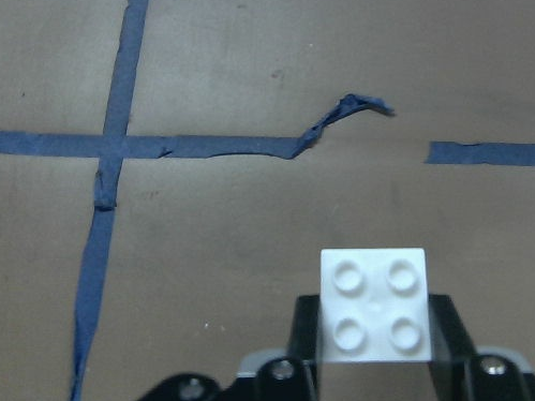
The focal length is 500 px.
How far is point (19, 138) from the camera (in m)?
0.212
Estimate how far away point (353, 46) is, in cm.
23.2
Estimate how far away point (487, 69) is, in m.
0.231
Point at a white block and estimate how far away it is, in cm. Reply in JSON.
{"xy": [373, 288], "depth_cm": 14.5}
